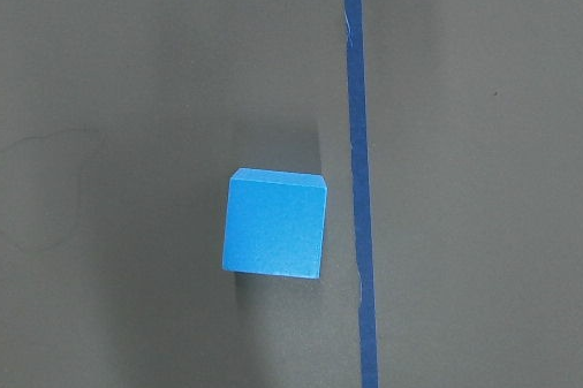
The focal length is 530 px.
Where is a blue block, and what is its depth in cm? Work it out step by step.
Pixel: (274, 233)
Opposite edges: (227, 218), (322, 227)
Apparent size = sqrt((322 - 227)**2 + (227 - 218)**2) = 95 px
Actual size ~ 4.9 cm
Distance = focal length * actual size / apparent size = 530 * 4.9 / 95 = 27.3 cm
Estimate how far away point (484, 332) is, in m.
0.325
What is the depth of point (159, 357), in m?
0.331
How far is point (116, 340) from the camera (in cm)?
33.0
